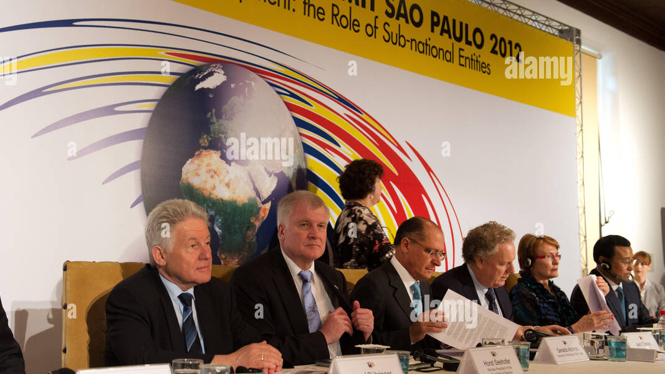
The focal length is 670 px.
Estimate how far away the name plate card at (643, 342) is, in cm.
289.9
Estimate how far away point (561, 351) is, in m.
2.545
